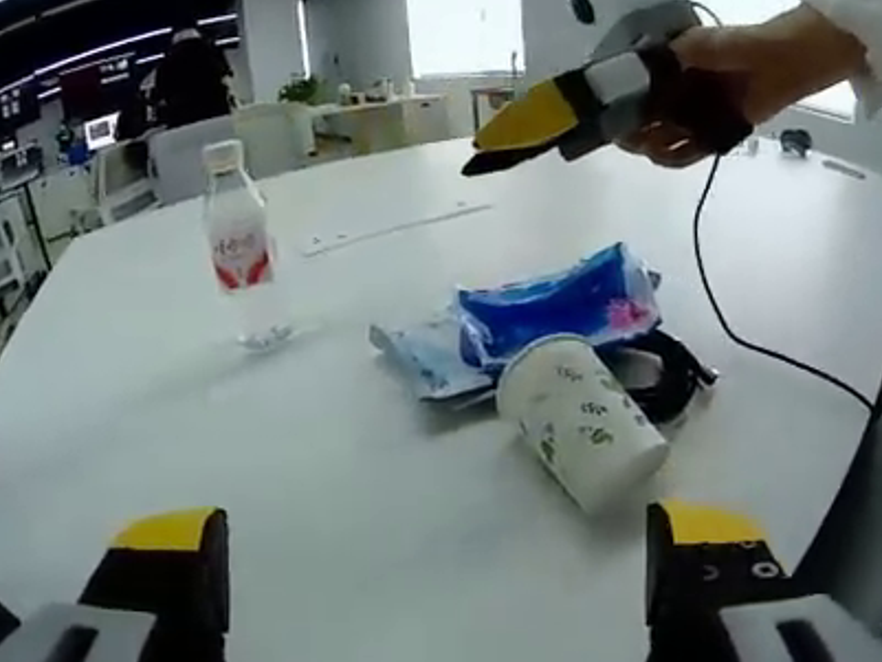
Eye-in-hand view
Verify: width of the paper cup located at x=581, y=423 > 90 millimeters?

No.

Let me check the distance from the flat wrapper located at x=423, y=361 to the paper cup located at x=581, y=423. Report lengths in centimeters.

Around 13.9 centimeters.

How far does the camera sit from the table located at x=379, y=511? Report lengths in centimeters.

Around 23.2 centimeters.

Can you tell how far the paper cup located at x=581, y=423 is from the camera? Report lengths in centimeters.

Around 20.5 centimeters.

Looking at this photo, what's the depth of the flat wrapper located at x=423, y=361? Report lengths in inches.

Around 12.6 inches.

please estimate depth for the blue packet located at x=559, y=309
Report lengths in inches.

Around 12.5 inches.

